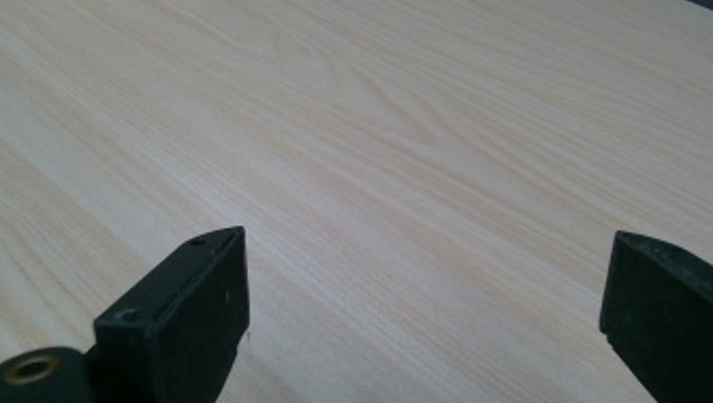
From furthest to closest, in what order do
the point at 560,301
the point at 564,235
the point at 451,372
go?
the point at 564,235, the point at 560,301, the point at 451,372

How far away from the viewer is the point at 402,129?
229 mm

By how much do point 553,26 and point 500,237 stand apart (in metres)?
0.22

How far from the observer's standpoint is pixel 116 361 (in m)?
0.06

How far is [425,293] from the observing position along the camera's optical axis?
166 millimetres

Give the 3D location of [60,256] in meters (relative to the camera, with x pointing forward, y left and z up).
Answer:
(0.160, 0.100, -0.019)

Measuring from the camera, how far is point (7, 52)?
0.761 feet

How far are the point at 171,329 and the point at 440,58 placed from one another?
0.25 metres

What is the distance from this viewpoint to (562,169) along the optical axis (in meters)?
0.22

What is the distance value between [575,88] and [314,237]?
0.20 meters

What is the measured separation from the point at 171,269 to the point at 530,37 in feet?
1.01

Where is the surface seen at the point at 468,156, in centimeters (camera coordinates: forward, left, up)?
(22.1, -5.4, 2.1)

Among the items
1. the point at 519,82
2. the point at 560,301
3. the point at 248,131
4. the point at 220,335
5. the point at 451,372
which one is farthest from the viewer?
the point at 519,82

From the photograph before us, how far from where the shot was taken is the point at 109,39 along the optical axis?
0.821 feet

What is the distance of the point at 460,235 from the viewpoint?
0.19 metres

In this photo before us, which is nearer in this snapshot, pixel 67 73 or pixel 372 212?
pixel 372 212

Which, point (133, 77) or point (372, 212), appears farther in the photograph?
point (133, 77)

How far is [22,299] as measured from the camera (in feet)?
0.48

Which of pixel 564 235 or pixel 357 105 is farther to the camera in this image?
pixel 357 105

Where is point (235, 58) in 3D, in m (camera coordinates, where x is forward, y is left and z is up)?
(0.252, 0.064, 0.076)

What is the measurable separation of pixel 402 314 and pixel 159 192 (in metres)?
0.10

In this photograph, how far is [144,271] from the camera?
15.9 centimetres

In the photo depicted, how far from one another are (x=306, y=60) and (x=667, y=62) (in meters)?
0.26
